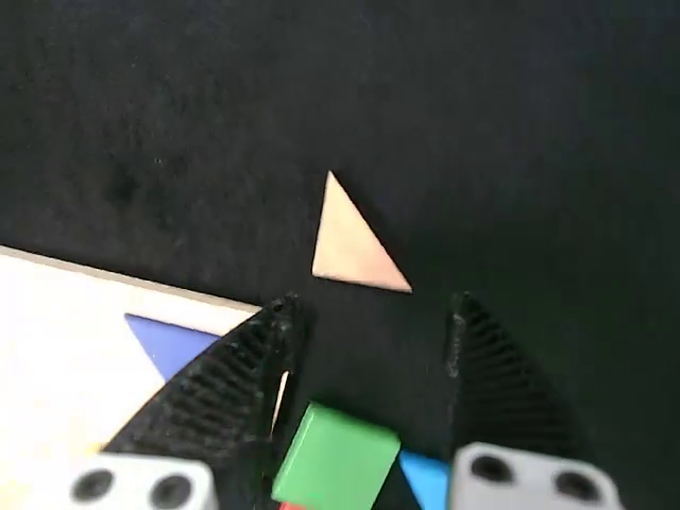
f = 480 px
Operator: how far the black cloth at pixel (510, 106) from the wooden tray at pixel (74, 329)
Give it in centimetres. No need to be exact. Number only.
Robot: 17
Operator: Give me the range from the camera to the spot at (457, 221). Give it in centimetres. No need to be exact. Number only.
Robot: 18
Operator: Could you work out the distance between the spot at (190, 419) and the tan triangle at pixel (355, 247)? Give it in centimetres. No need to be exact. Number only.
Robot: 9
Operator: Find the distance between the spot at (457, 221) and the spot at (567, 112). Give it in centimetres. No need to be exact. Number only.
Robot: 5
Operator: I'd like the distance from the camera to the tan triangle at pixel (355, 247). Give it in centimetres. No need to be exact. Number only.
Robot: 17
